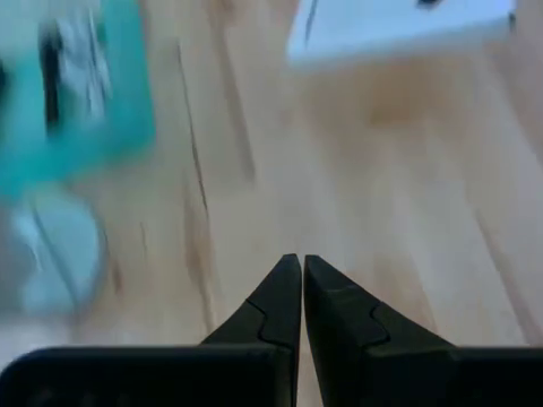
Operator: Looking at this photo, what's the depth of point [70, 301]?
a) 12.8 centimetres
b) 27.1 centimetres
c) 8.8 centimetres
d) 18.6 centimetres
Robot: b)
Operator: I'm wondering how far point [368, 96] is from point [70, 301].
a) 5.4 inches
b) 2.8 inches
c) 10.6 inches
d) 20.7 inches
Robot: c)
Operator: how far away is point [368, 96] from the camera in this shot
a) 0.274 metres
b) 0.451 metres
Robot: a)
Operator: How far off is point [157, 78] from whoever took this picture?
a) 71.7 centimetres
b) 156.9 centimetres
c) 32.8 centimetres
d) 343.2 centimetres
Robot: c)
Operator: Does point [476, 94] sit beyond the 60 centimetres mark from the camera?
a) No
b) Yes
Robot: a)
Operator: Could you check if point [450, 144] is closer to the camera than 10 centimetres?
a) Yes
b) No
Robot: b)
